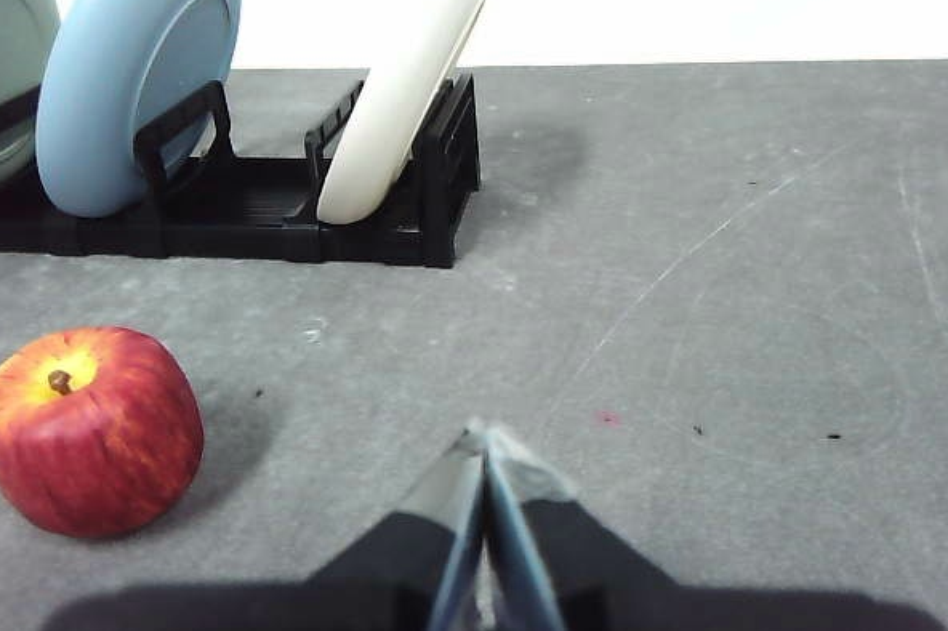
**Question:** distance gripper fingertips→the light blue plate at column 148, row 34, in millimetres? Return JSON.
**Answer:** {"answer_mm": 335}

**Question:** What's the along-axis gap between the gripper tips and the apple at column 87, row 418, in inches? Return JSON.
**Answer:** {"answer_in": 3.5}

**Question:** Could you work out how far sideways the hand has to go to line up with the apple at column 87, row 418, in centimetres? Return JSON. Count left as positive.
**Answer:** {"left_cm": 12.7}

